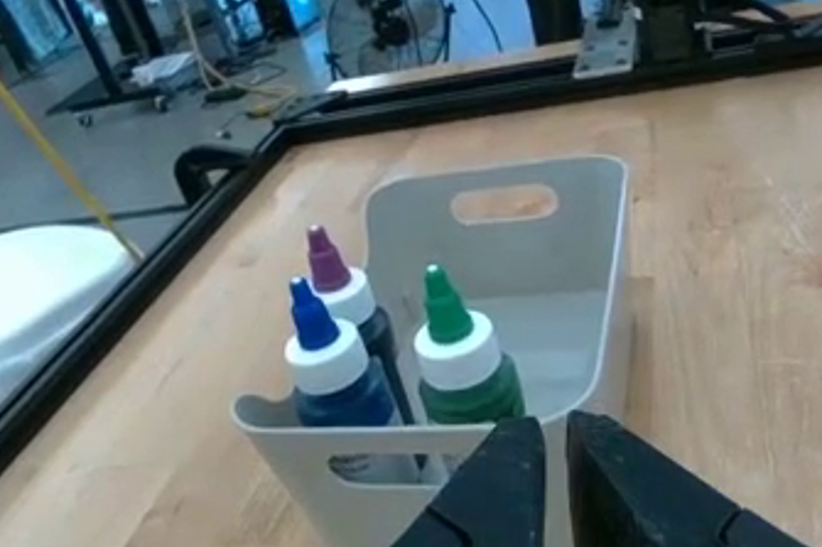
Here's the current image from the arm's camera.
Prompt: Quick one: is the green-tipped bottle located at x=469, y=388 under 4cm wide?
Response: Yes

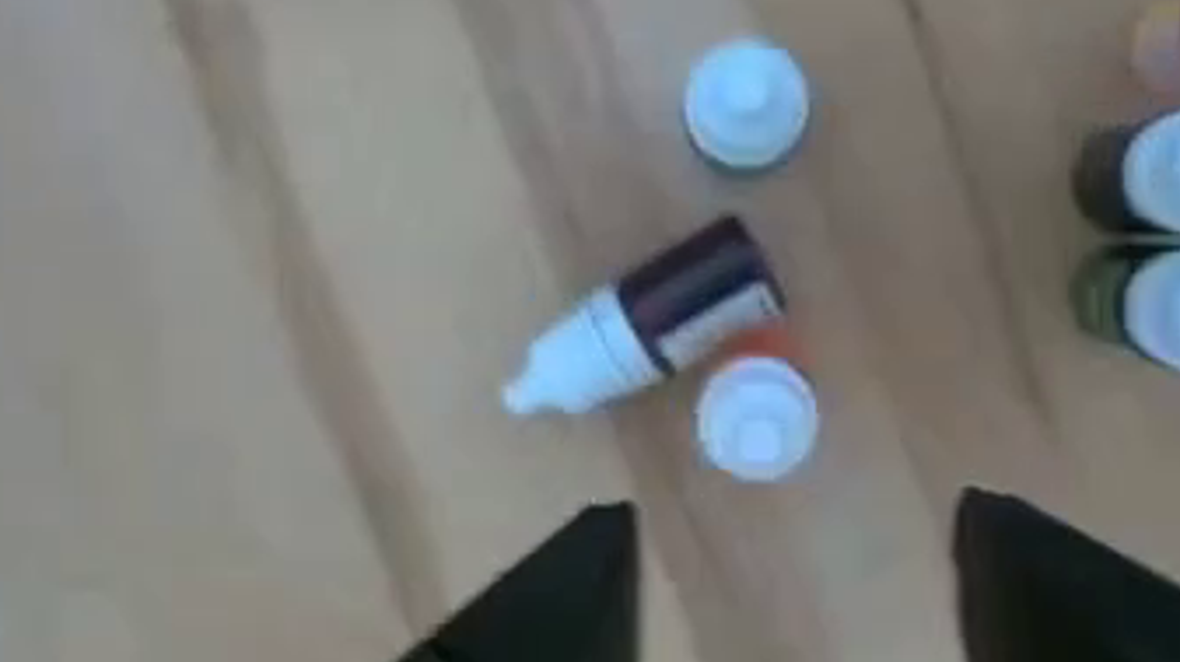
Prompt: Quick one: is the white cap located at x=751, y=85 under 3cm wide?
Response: Yes

